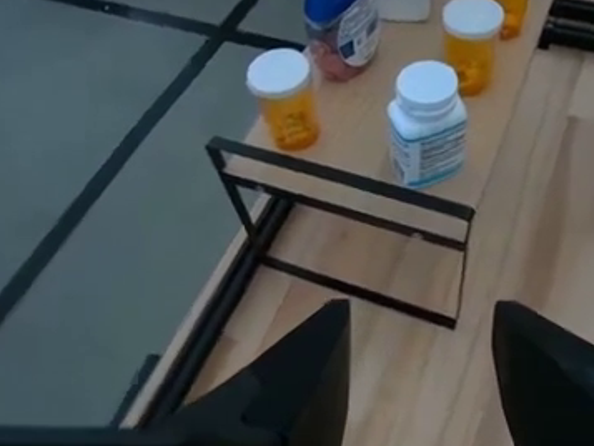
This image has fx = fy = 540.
**Depth-wise, the spot at 523,130 or the spot at 252,378: which comes first?
Options: the spot at 523,130 | the spot at 252,378**
the spot at 252,378

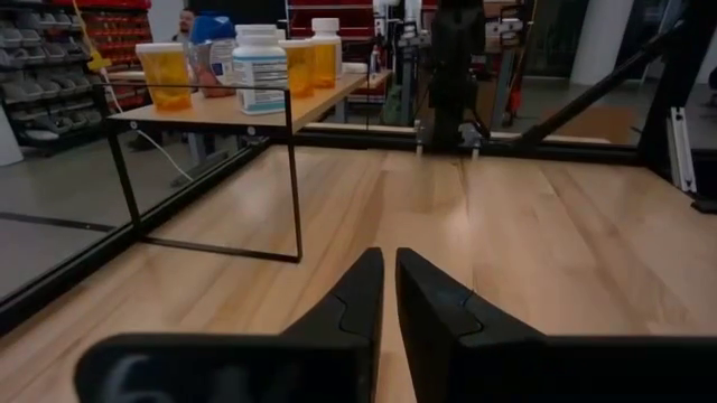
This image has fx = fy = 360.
**Depth-wise, the spot at 515,293 or the spot at 614,124: which comes first?
Options: the spot at 614,124 | the spot at 515,293**
the spot at 515,293

